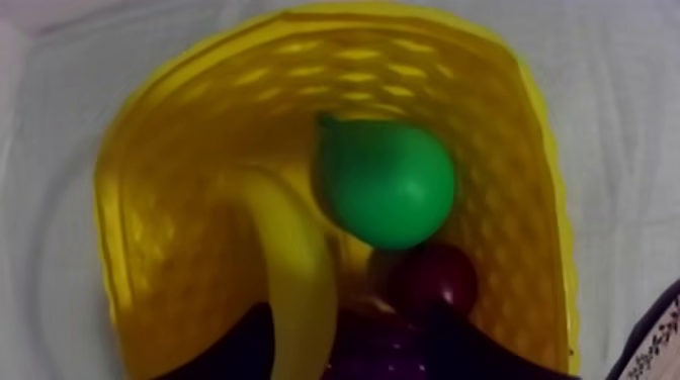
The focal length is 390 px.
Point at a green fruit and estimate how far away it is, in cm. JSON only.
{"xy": [388, 184], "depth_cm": 19.8}
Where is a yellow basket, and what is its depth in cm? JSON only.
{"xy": [380, 60], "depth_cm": 18.0}
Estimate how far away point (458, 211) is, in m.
0.212
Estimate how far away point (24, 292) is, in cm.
26.4
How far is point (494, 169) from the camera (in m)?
0.182
